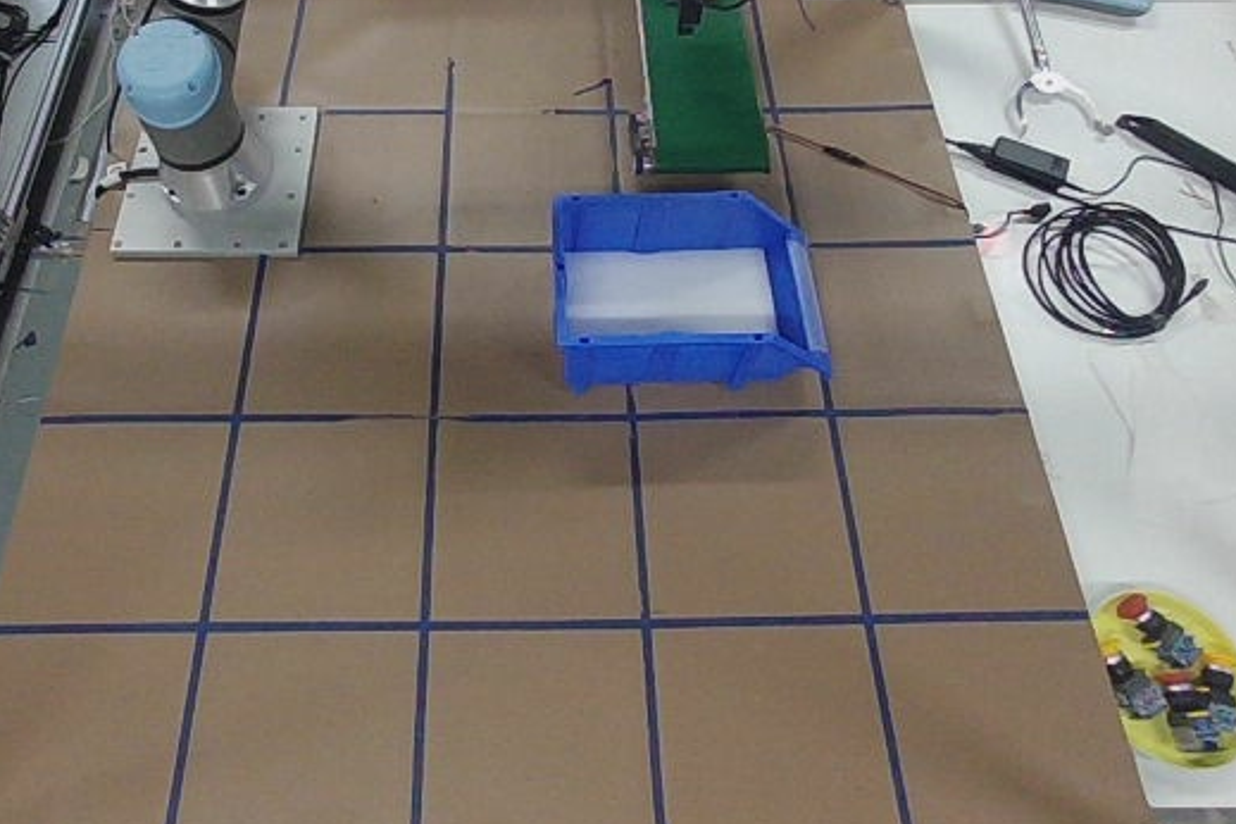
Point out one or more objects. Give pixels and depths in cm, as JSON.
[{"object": "black power adapter", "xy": [1018, 155], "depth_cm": 132.4}, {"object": "yellow plate of buttons", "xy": [1184, 691], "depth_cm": 94.8}, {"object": "white foam pad right bin", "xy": [610, 291], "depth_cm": 111.4}, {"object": "coiled black cable", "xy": [1056, 260], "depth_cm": 124.4}, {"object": "red black wire pair", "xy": [849, 160], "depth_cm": 124.7}]
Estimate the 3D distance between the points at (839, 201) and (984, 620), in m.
0.554
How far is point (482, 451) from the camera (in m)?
1.042
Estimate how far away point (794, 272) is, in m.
1.093
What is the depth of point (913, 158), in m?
1.251
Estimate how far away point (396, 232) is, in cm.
119.7
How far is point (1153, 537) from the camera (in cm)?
105.8
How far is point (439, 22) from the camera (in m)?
1.392
